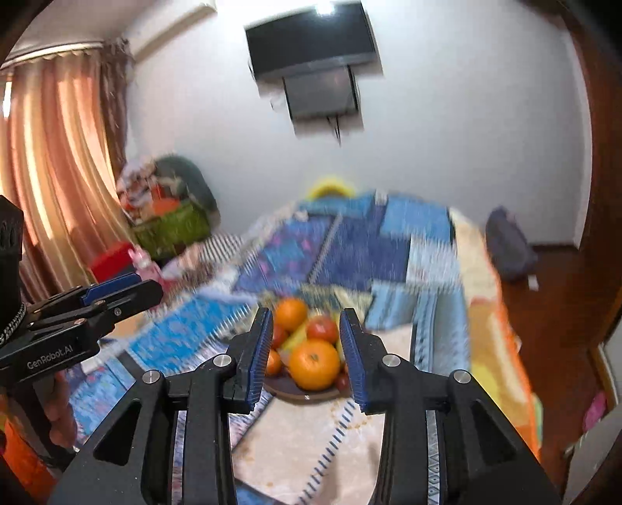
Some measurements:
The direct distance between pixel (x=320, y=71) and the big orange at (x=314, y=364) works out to 137.4 centimetres.
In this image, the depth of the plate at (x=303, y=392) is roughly 27.4 centimetres.
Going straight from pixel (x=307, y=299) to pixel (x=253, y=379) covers 42.3 centimetres.
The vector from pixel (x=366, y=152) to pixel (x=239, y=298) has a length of 114.9 centimetres.
